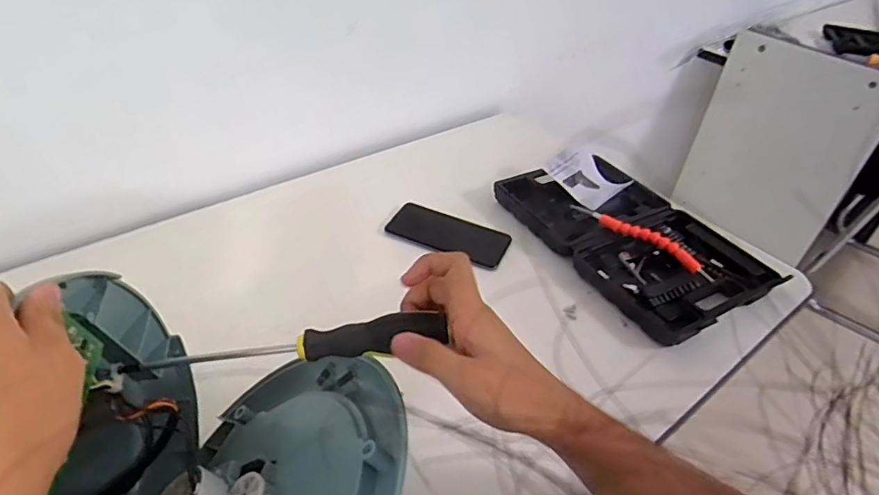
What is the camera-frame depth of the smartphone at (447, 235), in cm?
72.9
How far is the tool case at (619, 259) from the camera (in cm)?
73.6
